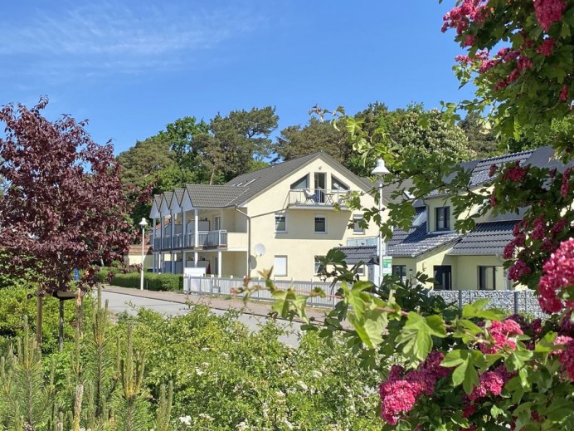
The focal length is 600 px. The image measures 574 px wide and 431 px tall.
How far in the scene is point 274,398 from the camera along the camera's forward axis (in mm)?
4833

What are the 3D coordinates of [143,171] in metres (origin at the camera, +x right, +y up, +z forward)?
(-16.50, 5.04, 69.00)

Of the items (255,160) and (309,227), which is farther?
(255,160)

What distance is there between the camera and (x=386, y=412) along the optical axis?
78.8 inches

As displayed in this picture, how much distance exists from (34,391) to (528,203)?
3226 millimetres

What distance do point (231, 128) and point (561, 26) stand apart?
73.4 metres

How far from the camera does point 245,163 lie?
7279 cm

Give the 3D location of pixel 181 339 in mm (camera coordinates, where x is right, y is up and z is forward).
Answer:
(-1167, -1364, 6638)

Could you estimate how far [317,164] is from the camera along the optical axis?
134ft

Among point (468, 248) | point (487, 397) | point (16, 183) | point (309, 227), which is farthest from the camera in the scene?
point (309, 227)

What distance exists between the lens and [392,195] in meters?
3.83

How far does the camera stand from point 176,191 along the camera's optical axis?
47286mm

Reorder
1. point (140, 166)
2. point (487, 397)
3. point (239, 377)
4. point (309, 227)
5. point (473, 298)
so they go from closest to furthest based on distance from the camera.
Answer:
point (487, 397) < point (239, 377) < point (473, 298) < point (309, 227) < point (140, 166)

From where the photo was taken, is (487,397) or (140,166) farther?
(140,166)

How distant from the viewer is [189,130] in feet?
260

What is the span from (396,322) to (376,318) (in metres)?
0.38

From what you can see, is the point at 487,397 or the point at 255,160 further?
the point at 255,160

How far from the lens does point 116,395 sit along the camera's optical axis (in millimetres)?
3972

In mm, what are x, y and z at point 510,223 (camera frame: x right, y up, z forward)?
(9143, -339, 24494)

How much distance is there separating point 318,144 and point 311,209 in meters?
29.6

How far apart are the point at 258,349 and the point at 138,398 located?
181cm

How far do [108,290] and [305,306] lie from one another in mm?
42878

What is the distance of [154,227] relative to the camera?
174 ft
